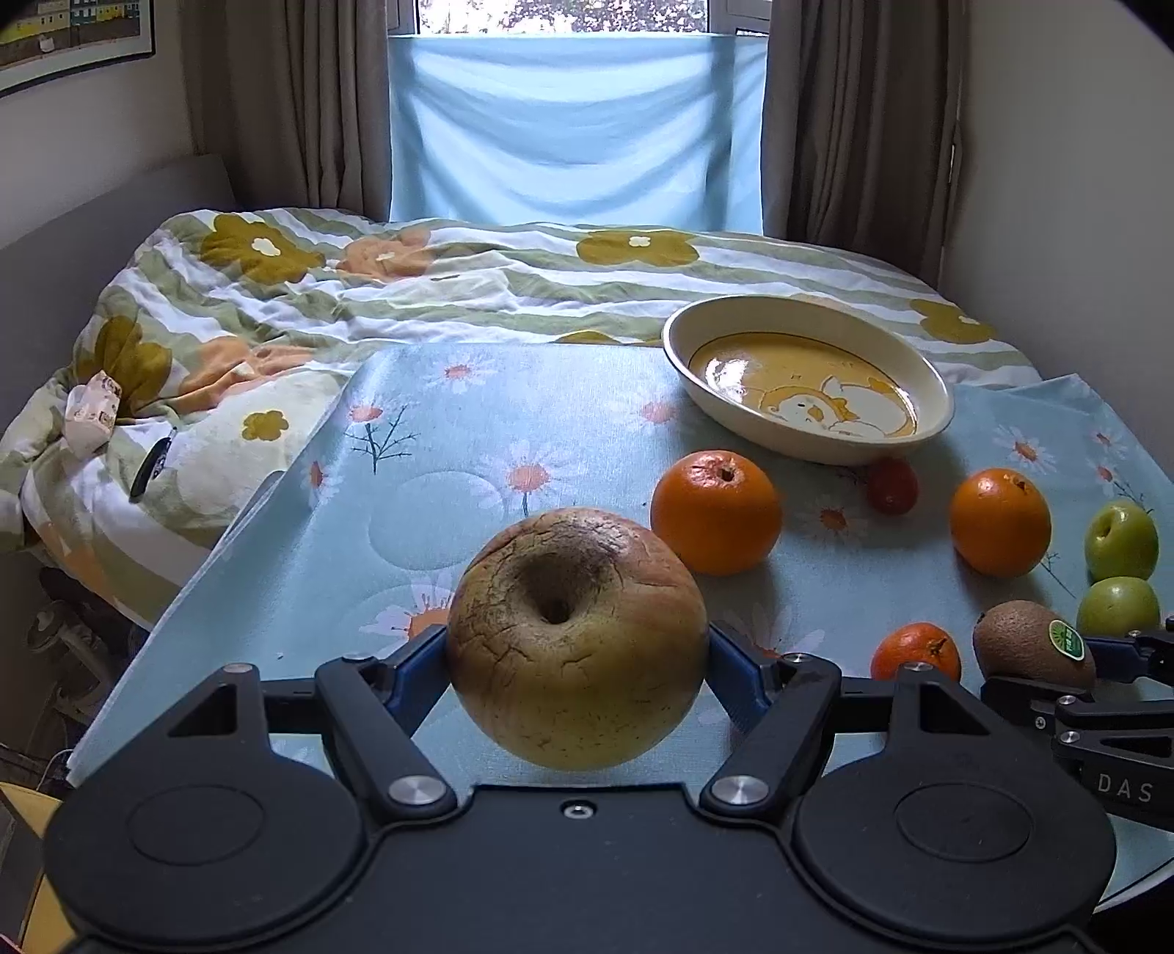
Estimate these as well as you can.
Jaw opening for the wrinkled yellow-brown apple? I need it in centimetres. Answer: 6.3 centimeters
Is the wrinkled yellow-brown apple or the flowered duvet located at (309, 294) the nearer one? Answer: the wrinkled yellow-brown apple
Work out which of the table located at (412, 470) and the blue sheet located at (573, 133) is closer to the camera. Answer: the table
